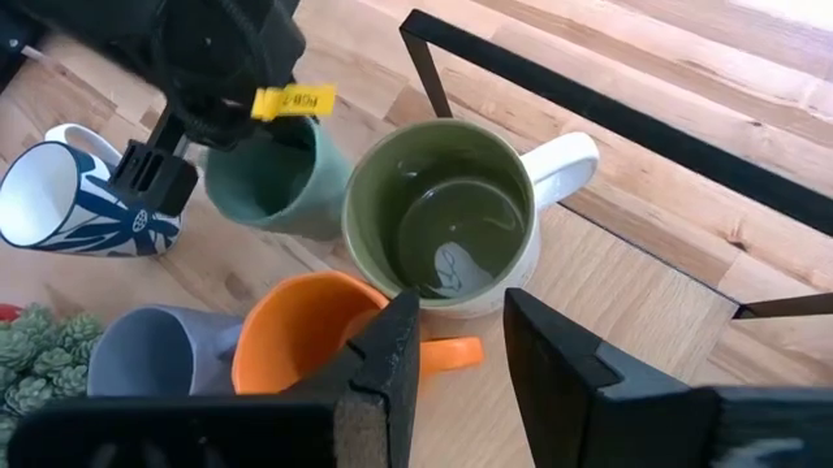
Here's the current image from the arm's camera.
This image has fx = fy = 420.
Question: Estimate the left/right move needed to align the gripper with the green mug near <276, 181>. A rough figure will do. Reply in plain English.
Answer: To be in line with the green mug near <276, 181>, the fingertips should slide 14 centimetres to the left.

Question: Estimate the left/right move needed to align the gripper with the white handle near <560, 164>. A rough figure will do. Reply in plain English.
Answer: To be in line with the white handle near <560, 164>, the fingertips should slide 5 centimetres to the right.

Question: Estimate the left/right move needed to align the gripper with the orange mug near <319, 307>. A rough figure will do. Reply in plain English.
Answer: To be in line with the orange mug near <319, 307>, the fingertips should slide 7 centimetres to the left.

Question: Estimate the left/right move needed to align the gripper with the blue-grey mug near <65, 215>. A rough figure will do. Reply in plain English.
Answer: To be in line with the blue-grey mug near <65, 215>, the fingertips should slide 29 centimetres to the left.

Question: Still short of the blue-grey mug near <65, 215> after the jaws advance 30 centimetres straight ahead?
Answer: no

Question: How far must you still advance to be level with the white handle near <560, 164>? A rough figure will do. Reply in plain English.
Answer: Measured along the approach axis, the fingertips are short of the white handle near <560, 164> by 11 centimetres.

Question: Advance the TCP 20 centimetres along its approach direction: would it remain short of the orange mug near <319, 307>?
Answer: no

